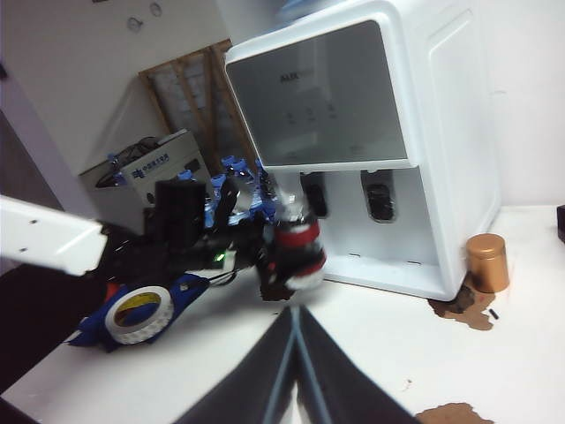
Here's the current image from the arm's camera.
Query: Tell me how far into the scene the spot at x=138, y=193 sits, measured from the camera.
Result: Close to 2122 millimeters.
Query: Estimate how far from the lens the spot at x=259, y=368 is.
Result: It's roughly 75 millimeters from the lens.
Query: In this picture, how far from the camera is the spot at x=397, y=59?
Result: Roughly 397 millimeters.
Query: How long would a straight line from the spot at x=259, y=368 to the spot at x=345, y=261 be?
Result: approx 607 millimeters
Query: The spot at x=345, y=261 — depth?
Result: It's 671 millimeters away.
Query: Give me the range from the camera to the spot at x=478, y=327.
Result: 490 millimeters or so.
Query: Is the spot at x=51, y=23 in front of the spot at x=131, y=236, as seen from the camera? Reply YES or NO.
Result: NO.
